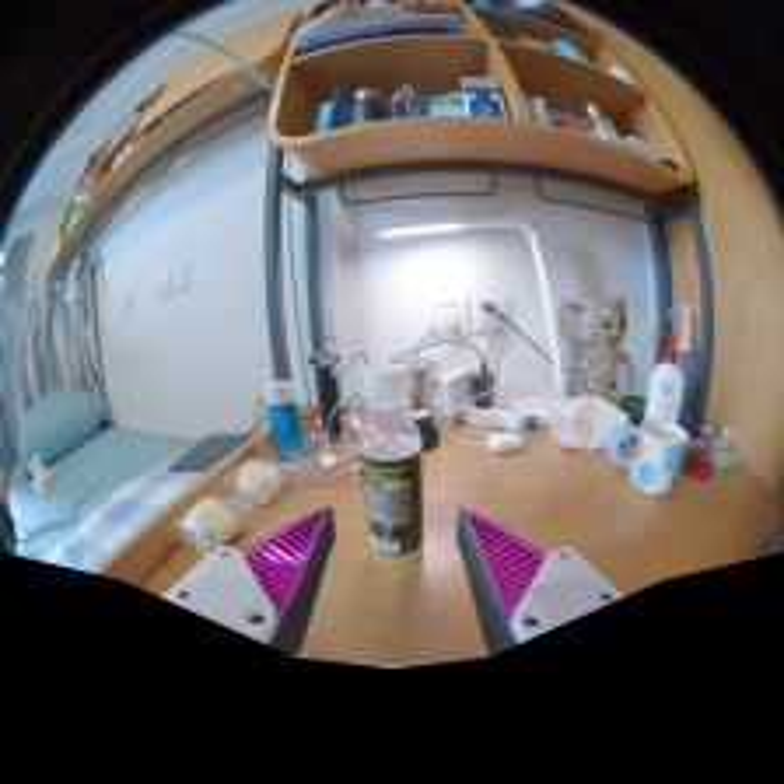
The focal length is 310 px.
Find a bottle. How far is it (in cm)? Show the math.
Position in the image: (386, 439)
Edge pixels: (362, 463), (418, 463)
Size in pixels = 418 - 362 = 56 px
Physical size: about 4.7 cm
Depth = focal length * physical size / size in pixels = 310 * 4.7 / 56 = 26.0 cm
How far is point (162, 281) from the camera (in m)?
0.869
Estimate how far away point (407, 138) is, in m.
0.433
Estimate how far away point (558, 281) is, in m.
0.586
